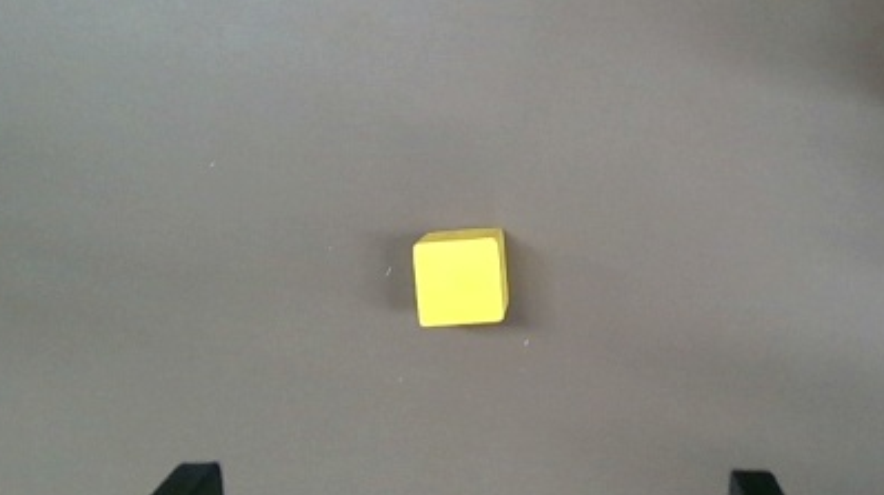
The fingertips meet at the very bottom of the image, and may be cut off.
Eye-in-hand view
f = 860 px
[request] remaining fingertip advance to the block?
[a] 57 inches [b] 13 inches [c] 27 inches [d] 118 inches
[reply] b
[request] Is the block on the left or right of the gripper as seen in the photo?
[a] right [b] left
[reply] b
